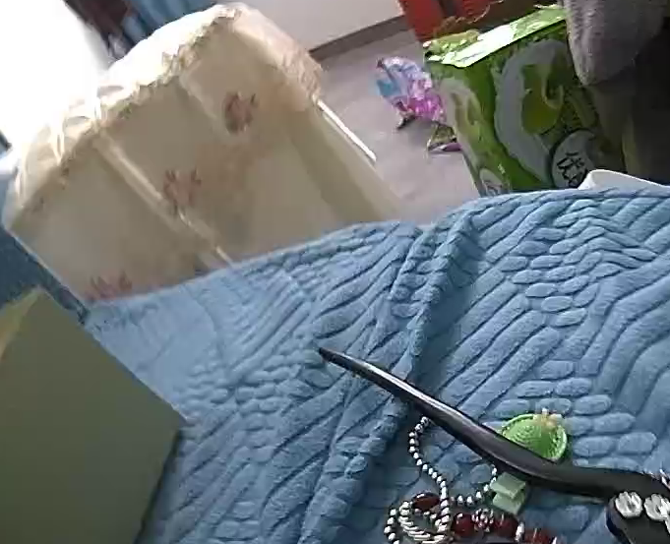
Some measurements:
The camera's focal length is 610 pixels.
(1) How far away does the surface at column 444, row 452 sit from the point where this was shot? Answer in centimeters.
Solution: about 21 cm
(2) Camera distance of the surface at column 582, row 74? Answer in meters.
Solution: about 0.58 m
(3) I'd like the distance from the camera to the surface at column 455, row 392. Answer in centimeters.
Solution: about 23 cm
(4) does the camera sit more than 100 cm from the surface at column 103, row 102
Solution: no
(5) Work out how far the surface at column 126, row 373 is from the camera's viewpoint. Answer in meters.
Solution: about 0.29 m
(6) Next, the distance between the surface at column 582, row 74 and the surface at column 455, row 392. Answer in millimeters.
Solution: about 483 mm
